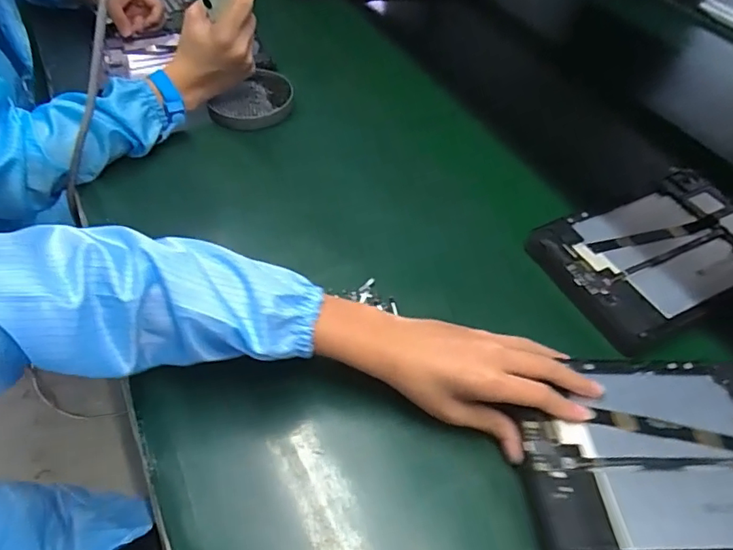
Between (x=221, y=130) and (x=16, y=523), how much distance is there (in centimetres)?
49.8

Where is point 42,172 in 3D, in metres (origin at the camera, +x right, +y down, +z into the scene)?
(-0.348, -0.109, 0.542)

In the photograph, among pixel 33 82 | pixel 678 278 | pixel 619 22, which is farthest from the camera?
pixel 619 22

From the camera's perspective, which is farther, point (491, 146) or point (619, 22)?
point (619, 22)

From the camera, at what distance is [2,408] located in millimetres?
1183

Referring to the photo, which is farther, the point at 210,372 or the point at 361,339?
the point at 210,372

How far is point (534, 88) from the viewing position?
112.9cm

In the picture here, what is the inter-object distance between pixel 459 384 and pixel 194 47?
20.15 inches

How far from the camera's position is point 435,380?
39.1cm

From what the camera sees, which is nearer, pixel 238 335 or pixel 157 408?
pixel 238 335

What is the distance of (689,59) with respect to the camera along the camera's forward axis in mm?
1021

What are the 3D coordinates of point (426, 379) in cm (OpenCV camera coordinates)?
(4.4, 7.9, 39.2)

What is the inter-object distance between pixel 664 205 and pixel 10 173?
704 mm

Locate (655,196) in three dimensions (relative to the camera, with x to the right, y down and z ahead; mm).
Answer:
(325, -88, 601)

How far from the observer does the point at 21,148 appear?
528mm

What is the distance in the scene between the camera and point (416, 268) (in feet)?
1.99

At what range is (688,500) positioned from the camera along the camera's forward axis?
0.37 m

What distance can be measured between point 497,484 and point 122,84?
57.6 cm

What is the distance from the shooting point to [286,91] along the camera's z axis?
701 millimetres

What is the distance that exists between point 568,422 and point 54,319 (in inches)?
14.35

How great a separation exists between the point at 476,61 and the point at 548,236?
2.267 feet

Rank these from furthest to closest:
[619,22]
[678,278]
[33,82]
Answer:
[619,22], [33,82], [678,278]

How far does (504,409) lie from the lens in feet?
1.30
